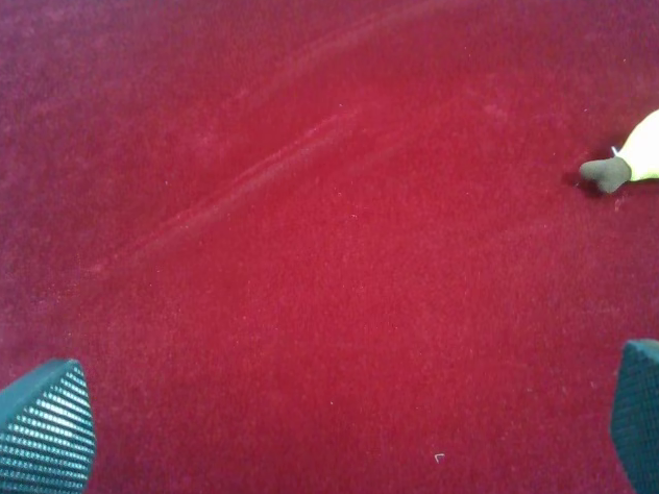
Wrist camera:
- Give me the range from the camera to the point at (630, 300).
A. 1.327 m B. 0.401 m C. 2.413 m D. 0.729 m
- B
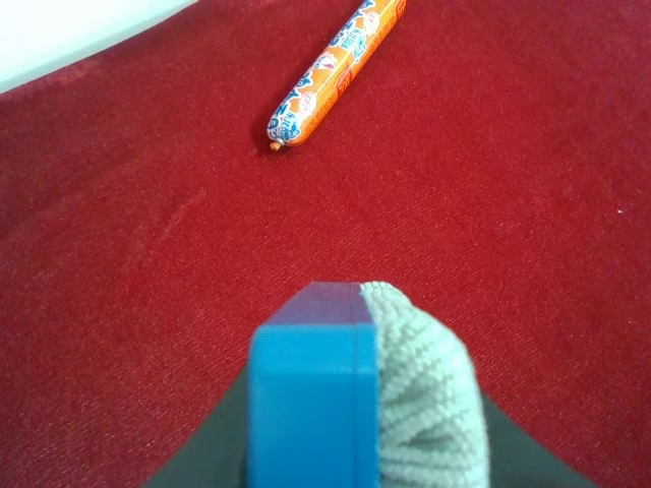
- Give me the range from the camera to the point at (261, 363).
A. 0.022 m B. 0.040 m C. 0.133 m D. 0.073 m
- D
